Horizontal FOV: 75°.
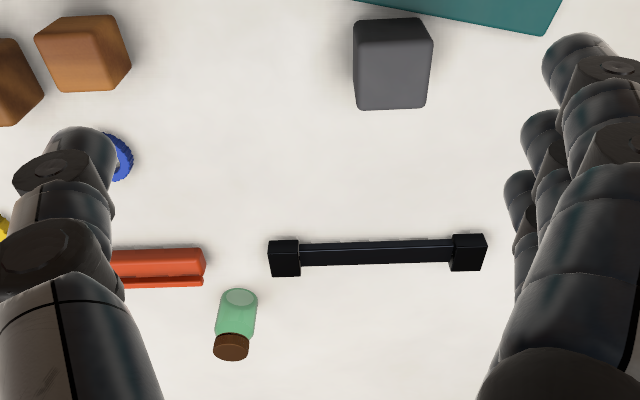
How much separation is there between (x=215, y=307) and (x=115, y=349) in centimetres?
60.5

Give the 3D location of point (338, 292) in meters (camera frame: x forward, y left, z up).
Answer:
(0.621, -0.028, -0.139)

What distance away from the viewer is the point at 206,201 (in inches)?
19.72

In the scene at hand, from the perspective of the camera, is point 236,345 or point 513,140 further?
point 236,345

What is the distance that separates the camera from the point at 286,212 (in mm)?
513

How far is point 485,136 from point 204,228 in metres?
0.353

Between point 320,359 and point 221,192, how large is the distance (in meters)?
0.414

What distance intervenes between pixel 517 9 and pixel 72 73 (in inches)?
14.77

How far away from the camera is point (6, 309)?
78 millimetres

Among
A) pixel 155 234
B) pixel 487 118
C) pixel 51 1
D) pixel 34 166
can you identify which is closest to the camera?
pixel 34 166

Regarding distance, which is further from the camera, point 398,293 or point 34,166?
point 398,293

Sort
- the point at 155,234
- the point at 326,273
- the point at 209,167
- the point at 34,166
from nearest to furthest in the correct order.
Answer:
1. the point at 34,166
2. the point at 209,167
3. the point at 155,234
4. the point at 326,273

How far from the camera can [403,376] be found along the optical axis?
2.612 feet

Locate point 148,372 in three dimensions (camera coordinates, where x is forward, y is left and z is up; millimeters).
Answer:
(73, 30, -31)

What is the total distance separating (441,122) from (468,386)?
62.4cm

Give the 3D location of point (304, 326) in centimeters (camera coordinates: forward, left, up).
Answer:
(68.1, 2.6, -20.8)

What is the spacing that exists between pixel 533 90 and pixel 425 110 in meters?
0.105

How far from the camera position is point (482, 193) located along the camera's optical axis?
49.3 cm

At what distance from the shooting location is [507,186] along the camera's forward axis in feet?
0.470

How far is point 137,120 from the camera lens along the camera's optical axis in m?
0.427

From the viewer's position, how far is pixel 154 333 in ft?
2.280

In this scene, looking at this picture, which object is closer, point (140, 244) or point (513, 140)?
point (513, 140)

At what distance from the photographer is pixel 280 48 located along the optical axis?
0.378 m
